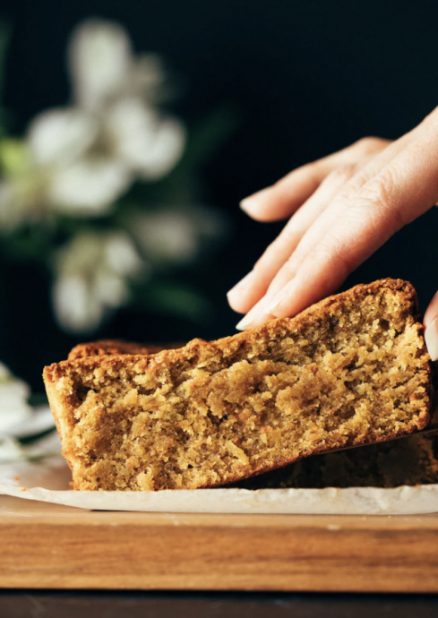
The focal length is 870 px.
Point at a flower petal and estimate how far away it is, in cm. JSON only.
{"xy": [98, 62], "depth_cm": 47.2}
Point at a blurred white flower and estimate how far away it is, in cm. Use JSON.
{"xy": [94, 278], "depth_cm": 49.2}
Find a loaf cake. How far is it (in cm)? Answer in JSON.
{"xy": [245, 397], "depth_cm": 28.3}
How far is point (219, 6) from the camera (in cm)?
63.2
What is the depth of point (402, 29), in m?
0.613
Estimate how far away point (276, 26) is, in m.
0.632
